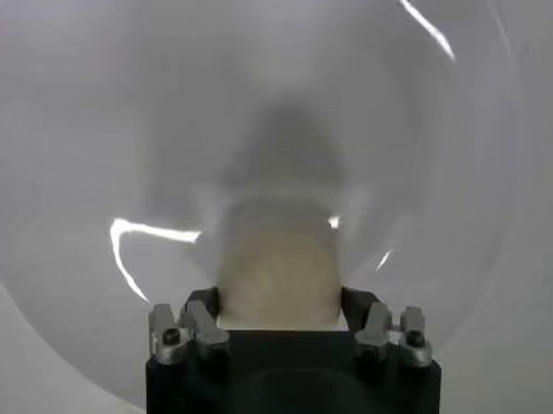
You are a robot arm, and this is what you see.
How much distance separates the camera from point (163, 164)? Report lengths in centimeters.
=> 22.9 centimeters.
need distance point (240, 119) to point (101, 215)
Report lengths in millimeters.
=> 107 millimeters.
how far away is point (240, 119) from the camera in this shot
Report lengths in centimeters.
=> 22.8 centimeters.
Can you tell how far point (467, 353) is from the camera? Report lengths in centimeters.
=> 27.2 centimeters.
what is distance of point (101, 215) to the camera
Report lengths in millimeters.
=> 230 millimeters.
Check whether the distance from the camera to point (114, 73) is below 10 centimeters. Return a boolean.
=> False
